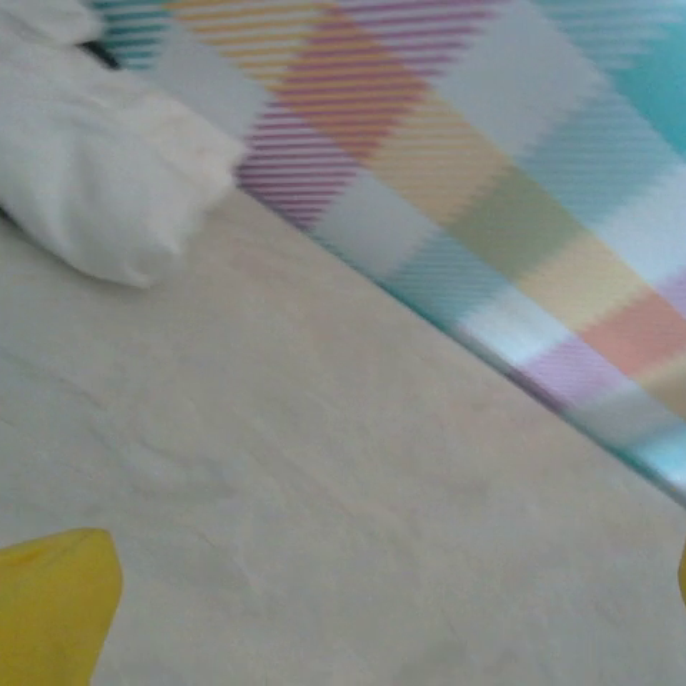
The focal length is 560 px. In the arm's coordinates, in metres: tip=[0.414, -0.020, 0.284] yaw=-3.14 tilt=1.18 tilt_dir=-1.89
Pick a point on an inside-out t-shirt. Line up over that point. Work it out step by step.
Inside-out t-shirt: pixel (76, 153)
Spot straight below the gripper: (57, 675)
Error right in the image ~ -0.086 m, ignoring height (the point only appears right of the landing spot because of the viewpoint)
Error up in the image ~ 0.282 m
Image right, in the arm's axes = (cos(yaw), sin(yaw)) = (cos(-3.14), sin(-3.14)) = (-1.000, -0.002)
Image up, in the arm's axes = (-sin(yaw), cos(yaw)) = (0.002, -1.000)
Move = error right * image right + error up * image up = -0.086 * (-1.000, -0.002) + 0.282 * (0.002, -1.000) = (0.087, -0.282) m
Target = tip + move = (0.414, -0.020) + (0.087, -0.282) = (0.501, -0.302) m
Distance to move = sqrt(0.087**2 + (-0.282)**2) = 0.295 m
Lined up already (within 0.02 m)? 0.295 >= 0.02, so no
